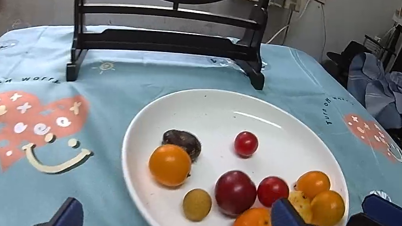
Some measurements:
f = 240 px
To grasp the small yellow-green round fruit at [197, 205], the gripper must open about 25mm.
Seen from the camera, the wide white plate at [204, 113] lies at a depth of 328mm.
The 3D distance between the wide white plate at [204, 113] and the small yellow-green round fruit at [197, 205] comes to 156mm.
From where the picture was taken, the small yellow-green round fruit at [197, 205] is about 199mm away.
